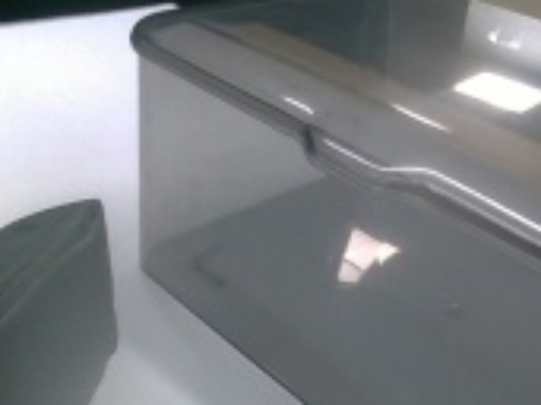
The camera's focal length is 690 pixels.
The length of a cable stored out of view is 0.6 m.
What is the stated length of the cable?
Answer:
0.6 m
What distance is the box at pixel (460, 276) from the camera at, in cm? Use a full sentence.
Answer:
In this image, the depth of the box at pixel (460, 276) is roughly 16.8 cm.
So is point (207, 42) further from the camera than 10 cm, would you say?
Answer:
Yes.
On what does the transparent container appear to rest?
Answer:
On a white surface
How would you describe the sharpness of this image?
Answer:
The image is rather soft and blurry, with little fine detail.
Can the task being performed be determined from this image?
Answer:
The task is not certain, but it may involve handling or opening the transparent container.
